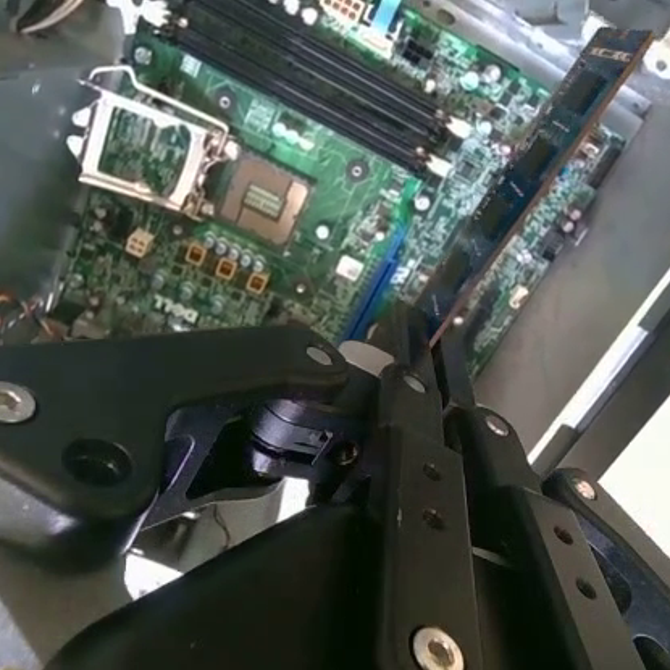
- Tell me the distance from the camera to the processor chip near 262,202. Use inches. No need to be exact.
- 14 in
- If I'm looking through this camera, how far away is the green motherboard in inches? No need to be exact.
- 14 in
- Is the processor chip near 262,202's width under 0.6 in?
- no
